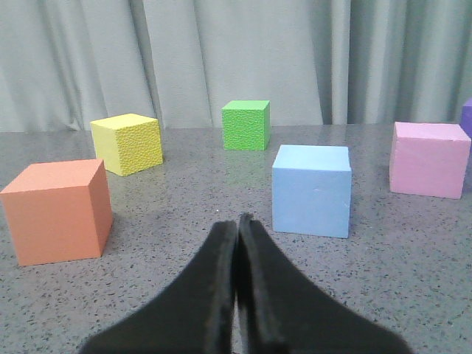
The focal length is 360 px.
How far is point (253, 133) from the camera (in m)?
0.510
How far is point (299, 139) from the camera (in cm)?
56.1
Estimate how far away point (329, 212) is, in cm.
29.3
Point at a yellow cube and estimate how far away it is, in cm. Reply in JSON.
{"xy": [127, 139], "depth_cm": 43.8}
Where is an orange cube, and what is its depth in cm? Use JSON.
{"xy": [56, 203], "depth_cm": 26.6}
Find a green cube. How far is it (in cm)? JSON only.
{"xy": [246, 118], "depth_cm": 50.4}
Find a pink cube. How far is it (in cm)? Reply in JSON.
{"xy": [430, 153], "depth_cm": 34.7}
